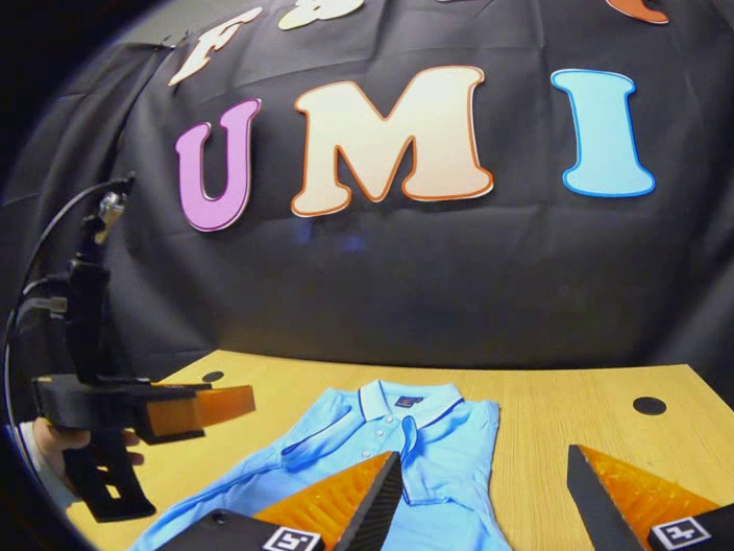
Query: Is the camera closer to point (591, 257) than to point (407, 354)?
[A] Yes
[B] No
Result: [A] Yes
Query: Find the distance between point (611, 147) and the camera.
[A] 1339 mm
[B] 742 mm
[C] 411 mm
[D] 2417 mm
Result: [C] 411 mm
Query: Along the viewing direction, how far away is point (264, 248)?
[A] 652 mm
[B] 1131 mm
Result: [A] 652 mm
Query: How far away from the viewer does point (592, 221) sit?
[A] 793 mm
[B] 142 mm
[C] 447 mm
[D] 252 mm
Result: [C] 447 mm
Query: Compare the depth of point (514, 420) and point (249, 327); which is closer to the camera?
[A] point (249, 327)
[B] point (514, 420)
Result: [B] point (514, 420)
